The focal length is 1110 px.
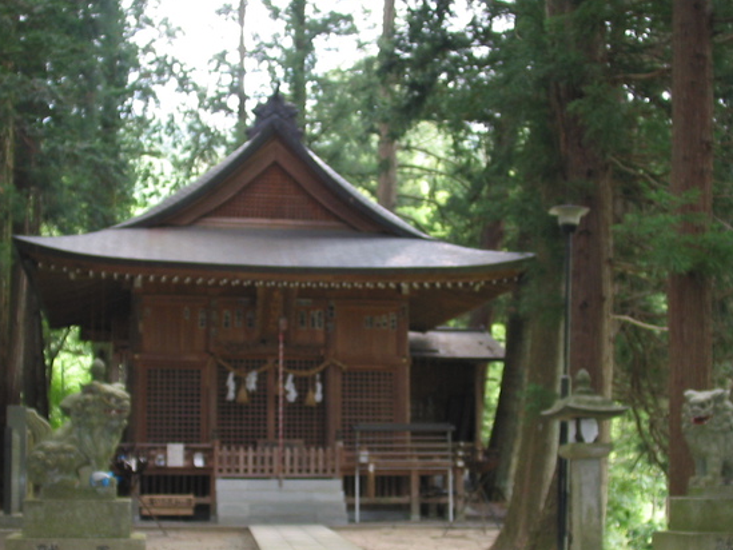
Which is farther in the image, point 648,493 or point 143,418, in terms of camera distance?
point 648,493

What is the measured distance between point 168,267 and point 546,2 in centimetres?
750

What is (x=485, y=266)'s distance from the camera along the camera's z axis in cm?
1779

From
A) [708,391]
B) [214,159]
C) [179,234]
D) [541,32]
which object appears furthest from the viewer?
[214,159]

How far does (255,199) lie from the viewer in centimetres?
2132

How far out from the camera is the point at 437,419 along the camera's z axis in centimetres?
2400

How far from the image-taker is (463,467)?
1897 centimetres

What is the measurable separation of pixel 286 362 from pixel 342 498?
3070mm

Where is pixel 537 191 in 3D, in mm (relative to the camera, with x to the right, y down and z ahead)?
(2031, -986, 13347)

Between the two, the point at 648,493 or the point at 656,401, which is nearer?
the point at 656,401

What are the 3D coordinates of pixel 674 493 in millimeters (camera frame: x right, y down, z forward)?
(2342, 1659, 8391)

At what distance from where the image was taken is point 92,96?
22743 millimetres

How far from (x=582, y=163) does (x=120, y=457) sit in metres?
8.78

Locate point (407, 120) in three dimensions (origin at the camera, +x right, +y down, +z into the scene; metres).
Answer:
(0.60, -2.25, 16.42)

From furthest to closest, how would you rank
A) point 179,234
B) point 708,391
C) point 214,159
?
point 214,159
point 179,234
point 708,391

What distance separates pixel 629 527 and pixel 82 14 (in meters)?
14.1

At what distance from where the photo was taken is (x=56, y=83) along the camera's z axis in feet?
46.7

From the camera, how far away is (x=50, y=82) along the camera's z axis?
1401 centimetres

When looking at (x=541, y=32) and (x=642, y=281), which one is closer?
(x=541, y=32)

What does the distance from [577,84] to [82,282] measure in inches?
397

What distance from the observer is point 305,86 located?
29.9m

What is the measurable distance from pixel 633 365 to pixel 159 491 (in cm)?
837

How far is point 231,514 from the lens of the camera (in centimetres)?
1730
